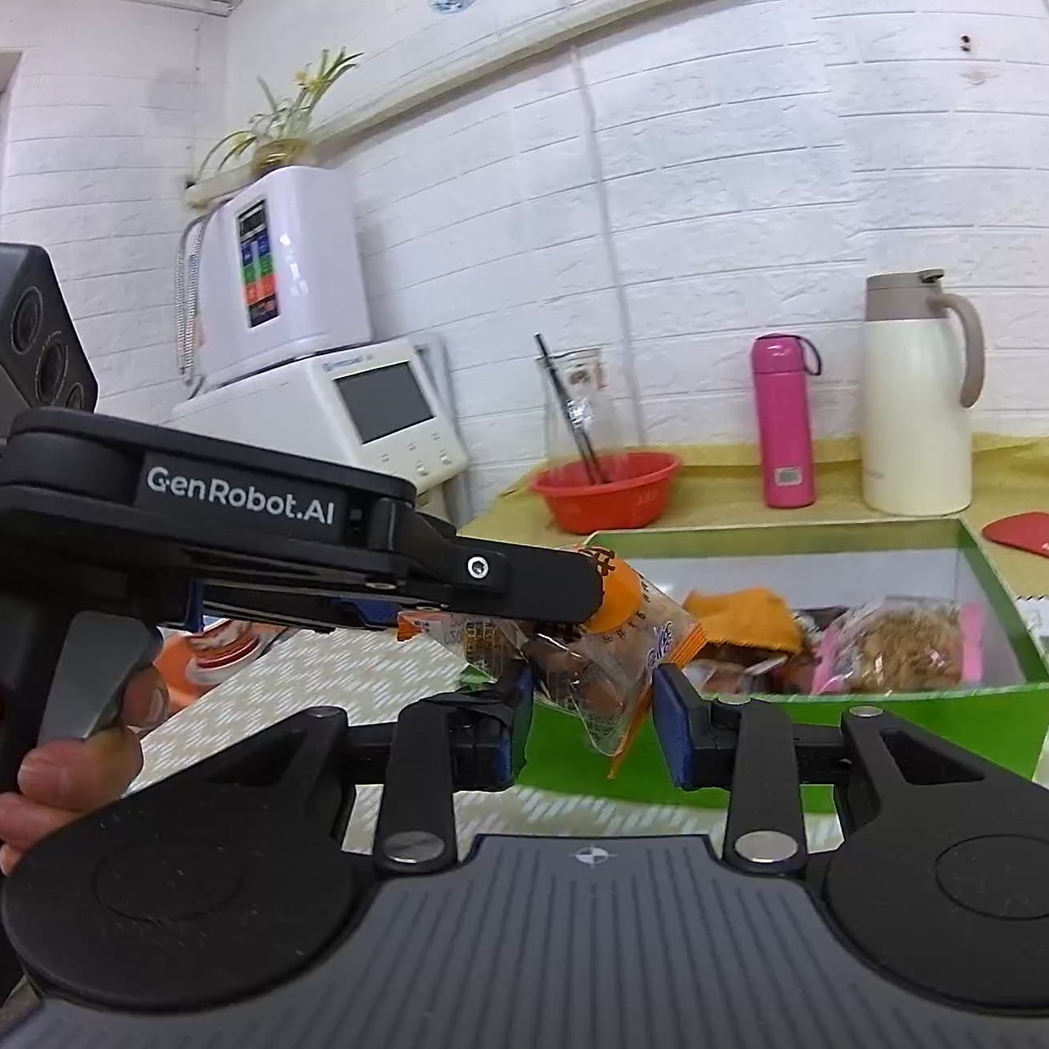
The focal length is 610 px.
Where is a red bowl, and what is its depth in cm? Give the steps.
Position in the image: (633, 500)
Edges: (548, 507), (671, 482)
Size in the image = √((671 - 548)² + (507 - 482)²) = 126 px
True size ≈ 14.2 cm
Depth = focal length × true size / size in the image = 610 × 14.2 / 126 = 68.7 cm
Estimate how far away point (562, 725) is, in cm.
26.7
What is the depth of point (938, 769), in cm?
7.1
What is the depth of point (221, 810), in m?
0.055
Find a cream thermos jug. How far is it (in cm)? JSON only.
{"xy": [921, 377], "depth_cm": 53.6}
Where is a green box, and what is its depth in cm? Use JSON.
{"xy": [817, 566], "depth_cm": 40.8}
